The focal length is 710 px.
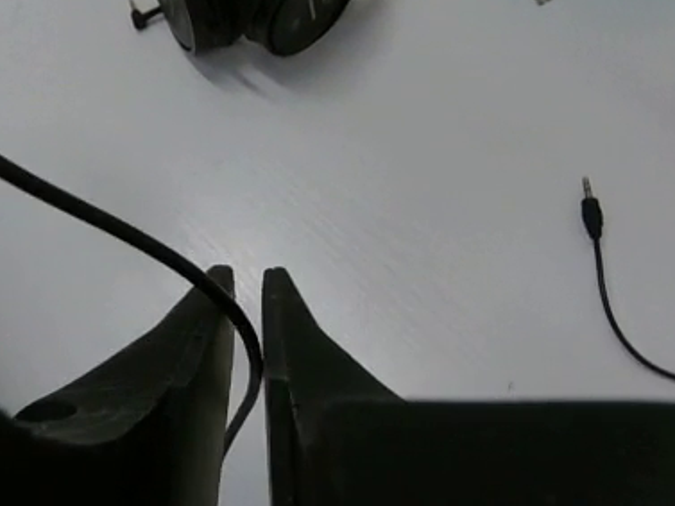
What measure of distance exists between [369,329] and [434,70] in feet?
0.490

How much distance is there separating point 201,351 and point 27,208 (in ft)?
1.021

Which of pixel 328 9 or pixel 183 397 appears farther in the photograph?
pixel 328 9

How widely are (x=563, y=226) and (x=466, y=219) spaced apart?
0.145ft

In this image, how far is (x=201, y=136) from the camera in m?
0.381

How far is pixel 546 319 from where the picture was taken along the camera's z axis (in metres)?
0.322

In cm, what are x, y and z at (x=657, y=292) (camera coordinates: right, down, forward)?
(13.9, 1.7, 32.2)

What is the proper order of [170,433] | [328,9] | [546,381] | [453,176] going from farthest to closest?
[328,9]
[453,176]
[546,381]
[170,433]

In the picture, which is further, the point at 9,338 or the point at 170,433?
the point at 9,338

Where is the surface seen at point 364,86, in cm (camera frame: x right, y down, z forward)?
(1.4, -9.2, 38.3)

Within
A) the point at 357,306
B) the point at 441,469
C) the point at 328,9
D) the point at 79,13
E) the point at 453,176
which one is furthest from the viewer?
the point at 79,13

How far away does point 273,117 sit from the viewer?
1.251ft

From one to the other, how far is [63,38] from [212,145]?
0.454 ft

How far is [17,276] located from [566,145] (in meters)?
0.290

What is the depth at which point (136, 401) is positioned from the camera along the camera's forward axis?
0.255 feet

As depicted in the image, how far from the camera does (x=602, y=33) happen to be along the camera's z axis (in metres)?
0.380

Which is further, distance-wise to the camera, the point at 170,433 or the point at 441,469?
the point at 170,433

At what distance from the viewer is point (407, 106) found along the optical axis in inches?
14.75

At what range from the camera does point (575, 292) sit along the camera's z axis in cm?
32.6

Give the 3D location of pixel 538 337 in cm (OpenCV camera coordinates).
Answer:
(8.7, 3.6, 32.0)

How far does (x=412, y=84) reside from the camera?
1.247ft

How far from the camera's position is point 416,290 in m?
0.334
